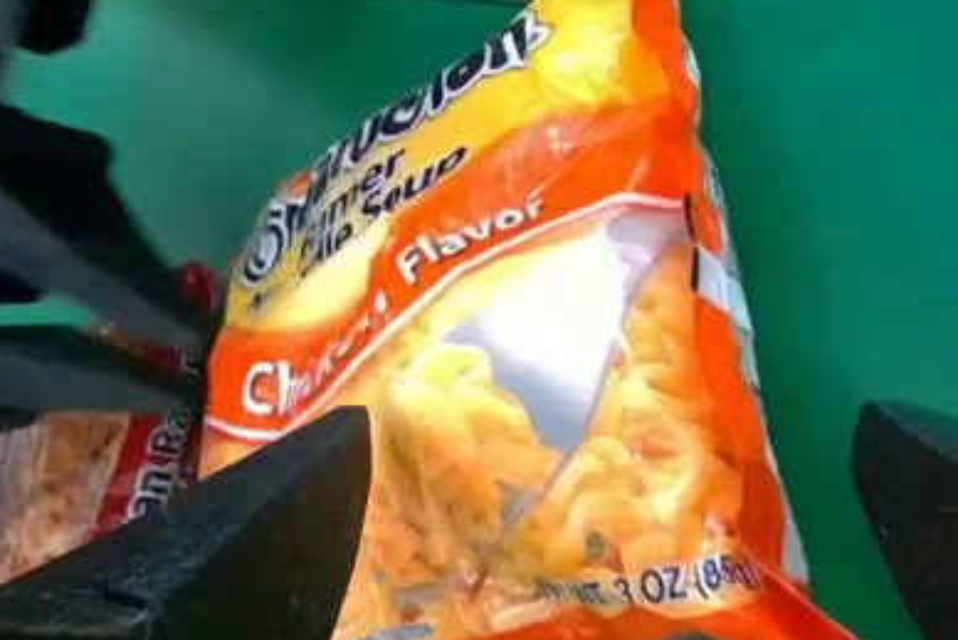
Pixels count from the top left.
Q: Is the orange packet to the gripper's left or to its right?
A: left
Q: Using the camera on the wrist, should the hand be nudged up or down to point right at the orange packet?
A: up
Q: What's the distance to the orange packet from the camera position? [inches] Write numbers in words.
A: four inches
